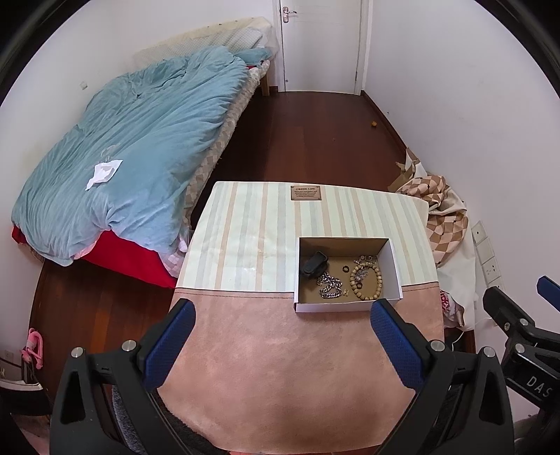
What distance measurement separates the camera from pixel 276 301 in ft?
1.277

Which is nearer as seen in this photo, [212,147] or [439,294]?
[439,294]

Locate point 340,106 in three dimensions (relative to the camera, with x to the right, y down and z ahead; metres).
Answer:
(0.572, -1.276, 1.762)

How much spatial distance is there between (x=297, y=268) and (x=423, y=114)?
51.74 inches

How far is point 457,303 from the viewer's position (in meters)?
0.563

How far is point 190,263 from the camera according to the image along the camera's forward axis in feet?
1.435

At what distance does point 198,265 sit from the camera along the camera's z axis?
43.6 cm

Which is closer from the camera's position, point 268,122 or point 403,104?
point 403,104

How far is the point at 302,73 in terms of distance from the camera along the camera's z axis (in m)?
1.806

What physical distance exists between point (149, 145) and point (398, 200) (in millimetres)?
677

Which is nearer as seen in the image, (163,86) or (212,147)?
(212,147)

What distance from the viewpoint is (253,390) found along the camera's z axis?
300 mm

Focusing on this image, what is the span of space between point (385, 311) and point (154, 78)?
2.050m

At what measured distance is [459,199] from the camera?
71.3cm

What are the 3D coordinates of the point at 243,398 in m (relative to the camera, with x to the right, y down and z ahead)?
(-0.066, 0.278, 0.291)

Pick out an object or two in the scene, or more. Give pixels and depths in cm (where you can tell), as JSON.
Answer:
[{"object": "silver chain", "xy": [329, 285]}, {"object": "small dark ring", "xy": [345, 268]}, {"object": "wooden bead bracelet", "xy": [366, 296]}, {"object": "shallow white cardboard box", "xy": [391, 264], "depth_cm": 35.2}, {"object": "brown label", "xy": [305, 193], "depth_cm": 52.9}, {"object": "blue duvet", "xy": [133, 147], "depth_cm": 44.0}]

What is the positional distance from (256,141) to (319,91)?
125.4 cm

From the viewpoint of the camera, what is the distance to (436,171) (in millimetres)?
933
